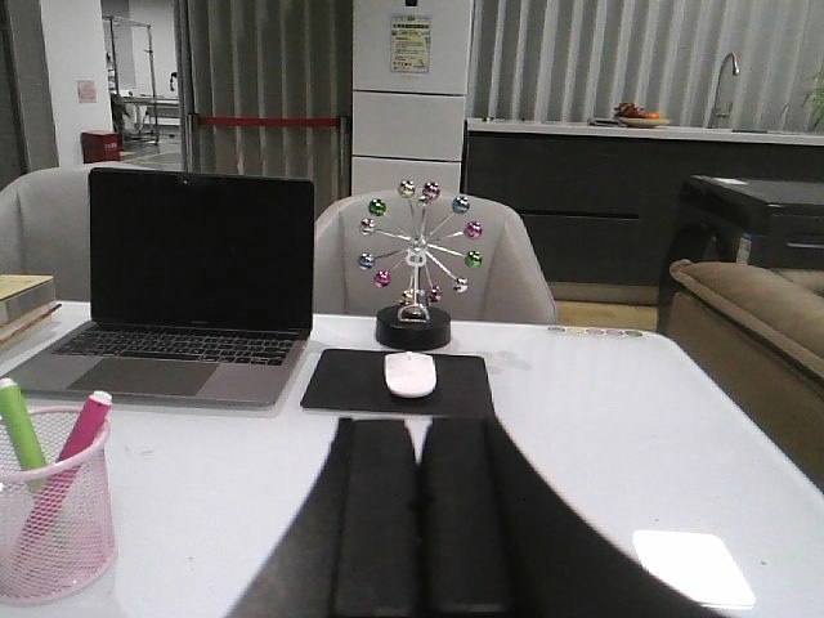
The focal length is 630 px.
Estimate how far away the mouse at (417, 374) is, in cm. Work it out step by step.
True size ≈ 5.6 cm
Edge pixels: (385, 374), (435, 374)
Size in pixels = 435 - 385 = 50 px
Distance from the camera = focal length · true size / size in pixels = 630 · 5.6 / 50 = 70.6 cm
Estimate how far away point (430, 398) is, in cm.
70.1
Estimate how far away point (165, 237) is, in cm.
84.6
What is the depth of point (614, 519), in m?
0.518
